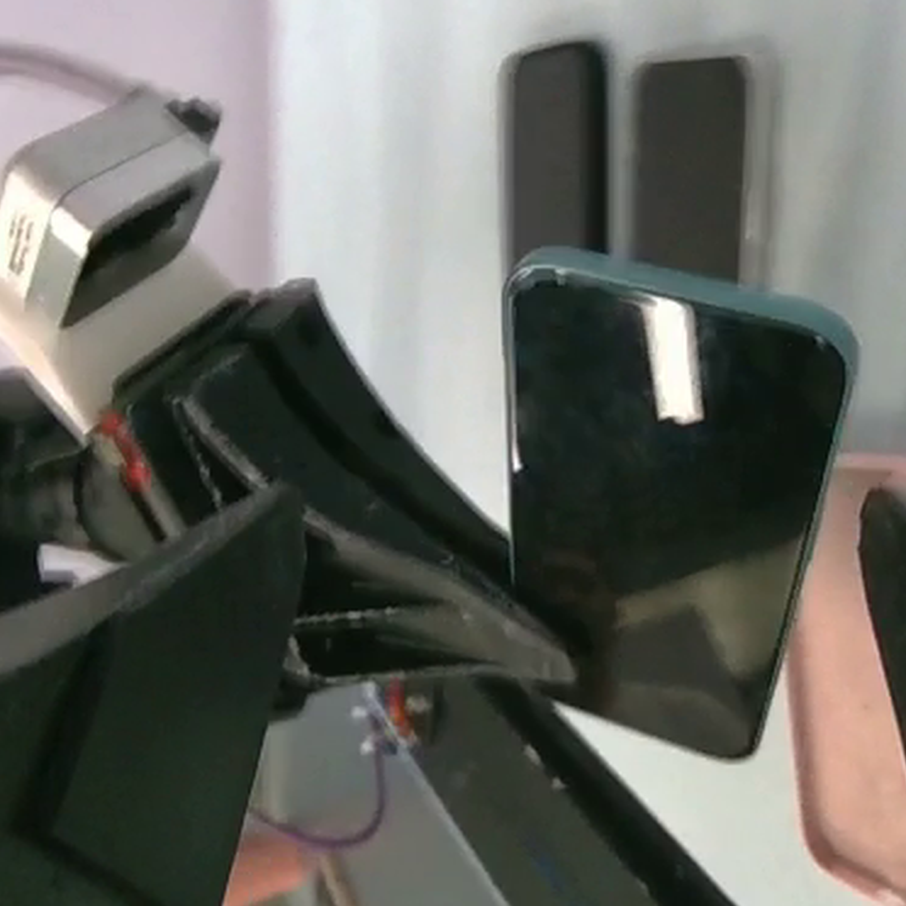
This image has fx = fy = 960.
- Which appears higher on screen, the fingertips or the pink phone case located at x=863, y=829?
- The fingertips
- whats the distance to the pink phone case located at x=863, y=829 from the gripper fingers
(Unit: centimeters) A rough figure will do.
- Approximately 24 cm
